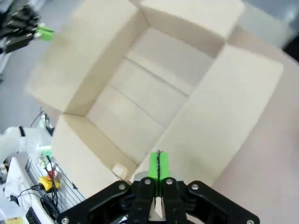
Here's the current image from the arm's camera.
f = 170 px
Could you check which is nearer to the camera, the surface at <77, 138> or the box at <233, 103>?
That's the box at <233, 103>.

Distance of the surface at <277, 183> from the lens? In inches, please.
Looks like 11.7 inches.

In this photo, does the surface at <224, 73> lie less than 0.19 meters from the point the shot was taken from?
no

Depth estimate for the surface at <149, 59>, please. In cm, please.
Roughly 44.9 centimeters from the viewpoint.

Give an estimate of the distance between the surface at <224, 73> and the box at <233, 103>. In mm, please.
Around 63 millimeters, point to point.

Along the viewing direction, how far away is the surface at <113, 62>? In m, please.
About 0.448 meters from the camera.

